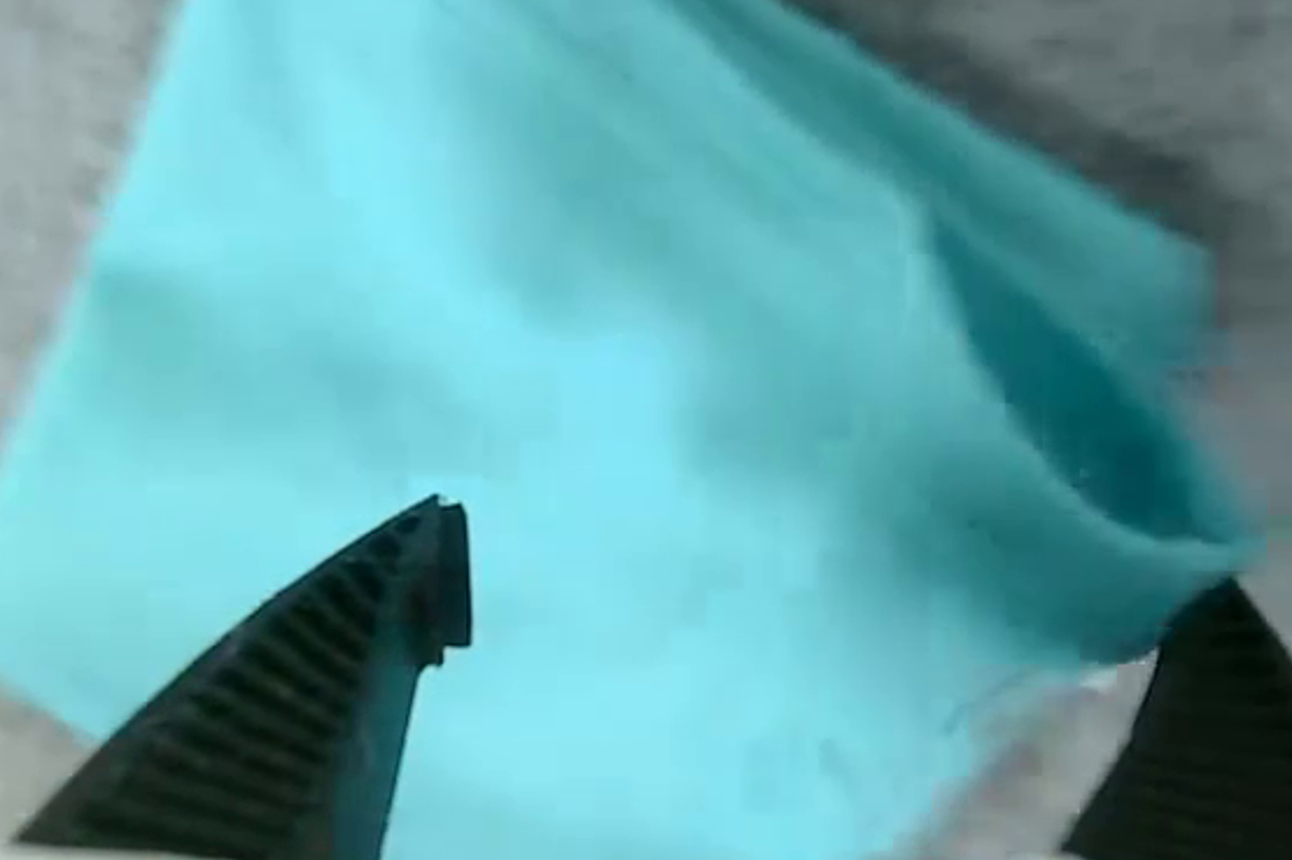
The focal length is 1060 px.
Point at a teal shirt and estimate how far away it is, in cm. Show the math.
Position in the image: (579, 381)
Edges: (113, 194), (1004, 740)
Size in pixels = √((1004 − 113)² + (740 − 194)²) = 1045 px
True size ≈ 18.0 cm
Depth = focal length × true size ÷ size in pixels = 1060 × 18.0 ÷ 1045 = 18.3 cm
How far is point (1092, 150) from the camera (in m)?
0.132
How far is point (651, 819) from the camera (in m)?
0.191
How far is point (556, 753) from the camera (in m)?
0.196
